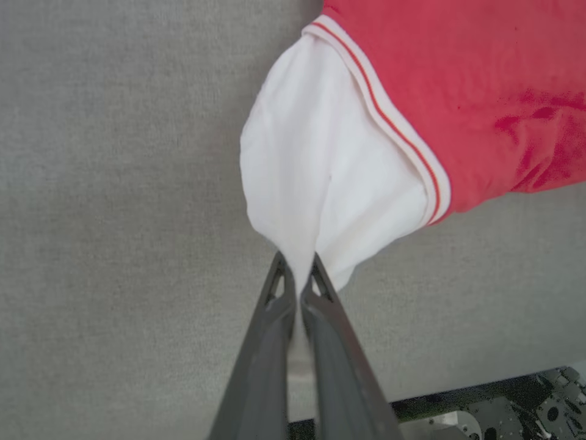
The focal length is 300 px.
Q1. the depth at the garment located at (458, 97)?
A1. Roughly 19.2 cm.

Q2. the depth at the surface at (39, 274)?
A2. Roughly 18.7 cm.

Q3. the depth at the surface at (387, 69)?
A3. Roughly 18.0 cm.

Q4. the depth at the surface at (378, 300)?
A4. Roughly 21.5 cm.

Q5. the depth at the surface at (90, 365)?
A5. Roughly 19.3 cm.

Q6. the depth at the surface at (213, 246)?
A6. Roughly 20.1 cm.

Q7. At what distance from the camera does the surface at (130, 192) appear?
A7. Roughly 19.1 cm.

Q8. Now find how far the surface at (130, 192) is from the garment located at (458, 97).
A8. The distance is about 22.1 cm.

